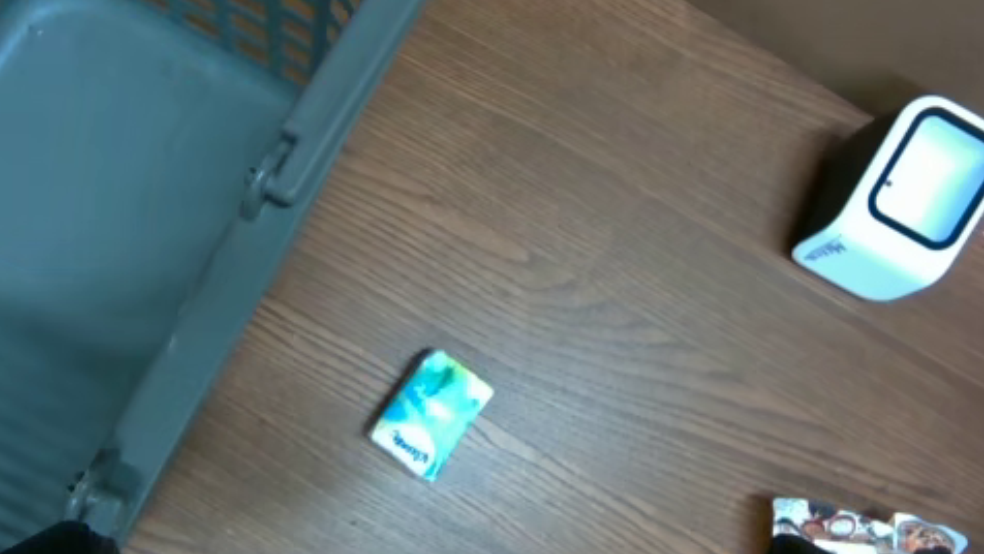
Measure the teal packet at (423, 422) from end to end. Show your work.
True size ≈ 7.4 cm
Endpoints: (398, 460), (462, 366)
Size in pixels = √((462 − 398)² + (460 − 366)²) = 114 px
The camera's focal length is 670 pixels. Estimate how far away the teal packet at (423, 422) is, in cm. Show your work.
Depth = focal length × true size ÷ size in pixels = 670 × 7.4 ÷ 114 = 43.5 cm
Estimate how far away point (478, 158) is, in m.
0.498
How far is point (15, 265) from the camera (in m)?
0.416
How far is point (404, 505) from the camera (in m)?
0.456
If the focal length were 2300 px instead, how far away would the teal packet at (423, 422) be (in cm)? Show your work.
Depth = focal length × true size ÷ size in pixels = 2300 × 7.4 ÷ 114 = 149.3 cm
